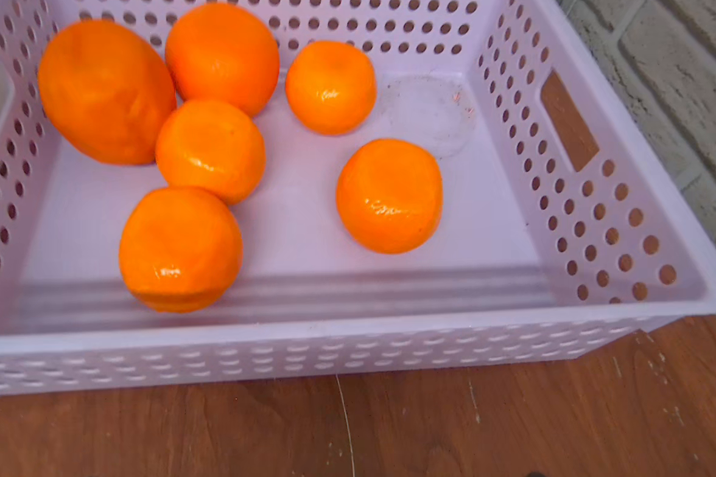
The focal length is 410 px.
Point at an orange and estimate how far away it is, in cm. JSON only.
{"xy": [106, 84], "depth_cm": 21.7}
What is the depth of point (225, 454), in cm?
19.4
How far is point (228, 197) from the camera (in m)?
0.235
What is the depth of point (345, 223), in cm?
23.7
